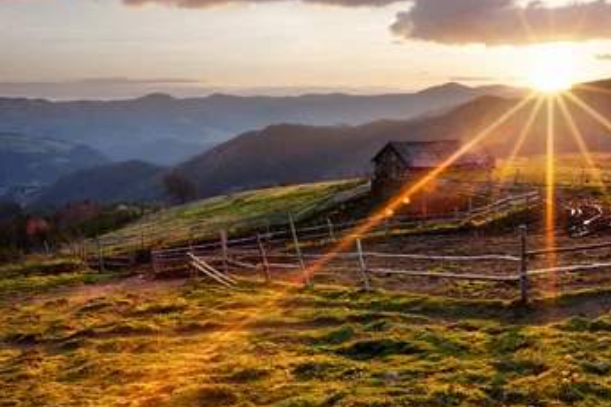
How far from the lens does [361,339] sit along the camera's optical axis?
13343 mm

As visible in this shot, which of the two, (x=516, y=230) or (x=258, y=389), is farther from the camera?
(x=516, y=230)

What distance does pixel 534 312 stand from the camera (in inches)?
554

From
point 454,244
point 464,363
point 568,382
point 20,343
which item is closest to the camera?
point 568,382

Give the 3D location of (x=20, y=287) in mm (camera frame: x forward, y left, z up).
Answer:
(30753, 15646, -4735)

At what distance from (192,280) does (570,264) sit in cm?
1618

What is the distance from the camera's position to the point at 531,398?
9.06 metres

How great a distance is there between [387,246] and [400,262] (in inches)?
195

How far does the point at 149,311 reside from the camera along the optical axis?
19.5 metres

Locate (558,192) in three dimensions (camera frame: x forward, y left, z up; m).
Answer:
(44.11, -20.76, 0.82)

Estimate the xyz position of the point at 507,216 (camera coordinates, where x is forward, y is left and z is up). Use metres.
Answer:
(33.28, -12.54, -0.82)

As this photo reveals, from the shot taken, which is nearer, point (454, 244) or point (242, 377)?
point (242, 377)

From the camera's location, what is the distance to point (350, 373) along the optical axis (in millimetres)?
11334

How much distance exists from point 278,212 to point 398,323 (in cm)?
4343

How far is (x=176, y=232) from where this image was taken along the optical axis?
202ft

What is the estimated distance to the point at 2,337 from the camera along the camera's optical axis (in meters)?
18.2

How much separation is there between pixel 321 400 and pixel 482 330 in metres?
5.09

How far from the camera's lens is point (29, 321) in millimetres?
20307

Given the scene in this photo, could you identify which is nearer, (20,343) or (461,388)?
(461,388)

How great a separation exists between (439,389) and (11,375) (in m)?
10.6

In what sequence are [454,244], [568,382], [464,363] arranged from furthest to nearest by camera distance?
[454,244]
[464,363]
[568,382]

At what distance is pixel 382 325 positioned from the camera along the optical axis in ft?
47.7

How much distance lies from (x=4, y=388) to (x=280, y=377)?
6707 mm
